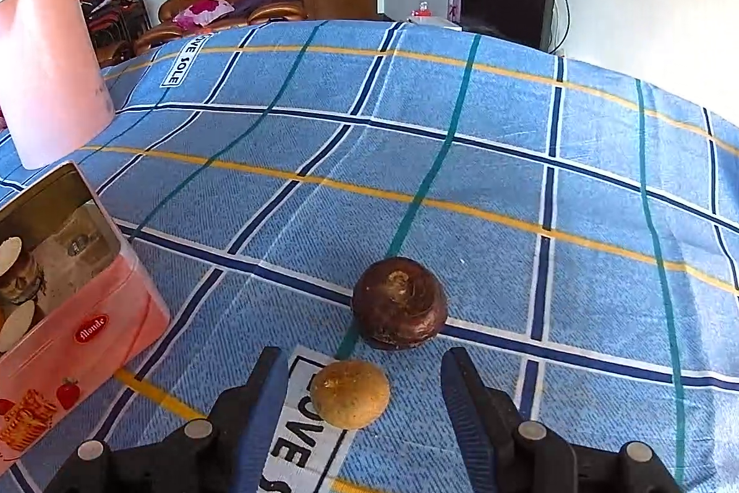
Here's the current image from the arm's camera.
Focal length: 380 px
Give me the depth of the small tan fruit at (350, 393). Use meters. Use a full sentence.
Looking through the camera, the small tan fruit at (350, 393) is about 0.121 meters away.
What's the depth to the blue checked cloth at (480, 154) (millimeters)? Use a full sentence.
The z-distance from the camera to the blue checked cloth at (480, 154) is 254 millimeters.
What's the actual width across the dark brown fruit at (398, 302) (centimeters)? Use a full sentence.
The dark brown fruit at (398, 302) has a width of 3.7 centimeters.
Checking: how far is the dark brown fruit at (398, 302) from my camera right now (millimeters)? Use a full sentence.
The dark brown fruit at (398, 302) appears at a camera distance of 147 millimeters.
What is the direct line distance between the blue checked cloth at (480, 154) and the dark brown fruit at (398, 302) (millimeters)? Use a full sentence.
Between the blue checked cloth at (480, 154) and the dark brown fruit at (398, 302), the distance is 158 millimeters.
